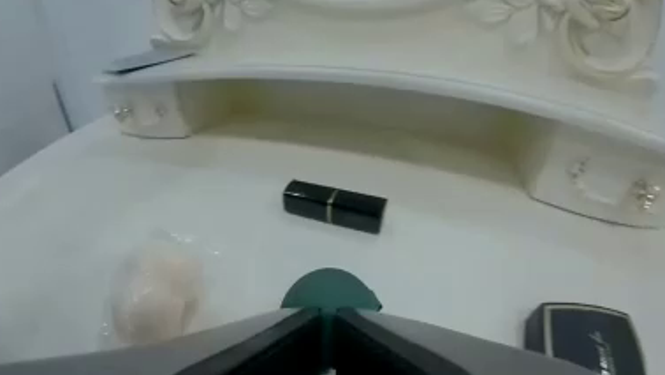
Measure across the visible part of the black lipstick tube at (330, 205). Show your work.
Physical size ≈ 7.4 cm
Endpoints: (282, 195), (381, 216)
Size in the image = sqrt((381 - 282)^2 + (216 - 195)^2) = 101 px
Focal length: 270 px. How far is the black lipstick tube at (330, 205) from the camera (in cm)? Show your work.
Distance = focal length * physical size / size in the image = 270 * 7.4 / 101 = 19.8 cm
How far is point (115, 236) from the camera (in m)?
0.176
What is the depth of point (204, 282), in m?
0.148
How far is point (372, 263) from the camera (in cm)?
16.2
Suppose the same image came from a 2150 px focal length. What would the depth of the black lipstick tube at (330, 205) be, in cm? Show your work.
Distance = focal length * physical size / size in the image = 2150 * 7.4 / 101 = 157.5 cm
